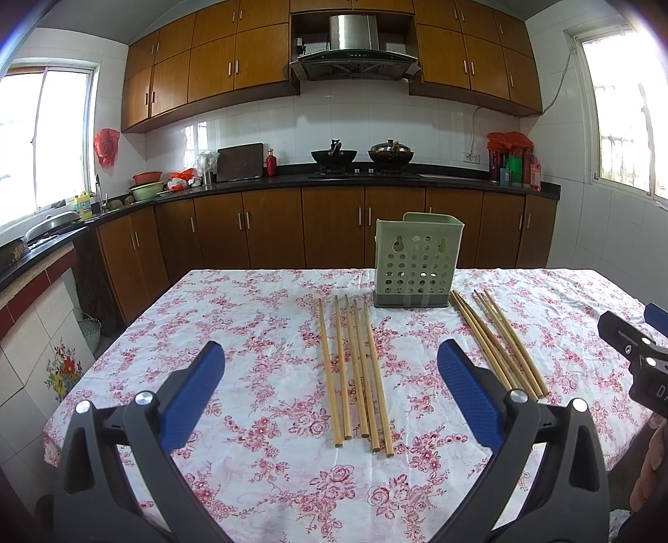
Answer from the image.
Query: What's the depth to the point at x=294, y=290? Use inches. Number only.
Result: 18.2
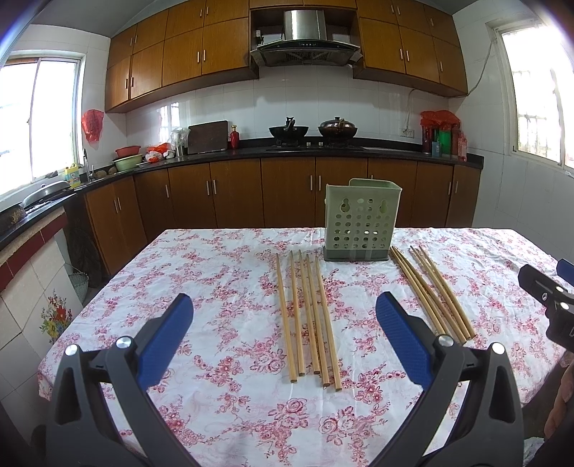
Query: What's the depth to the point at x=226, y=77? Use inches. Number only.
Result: 58.8
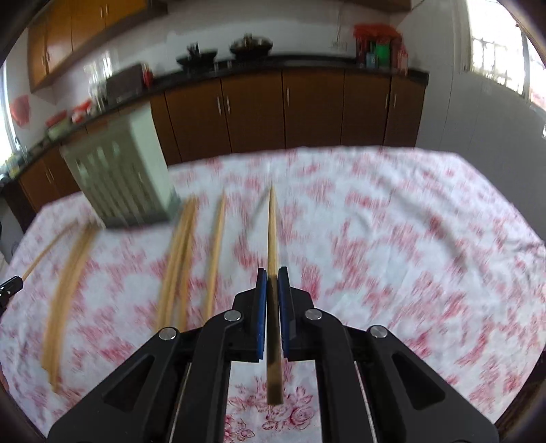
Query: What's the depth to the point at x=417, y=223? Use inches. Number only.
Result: 8.6
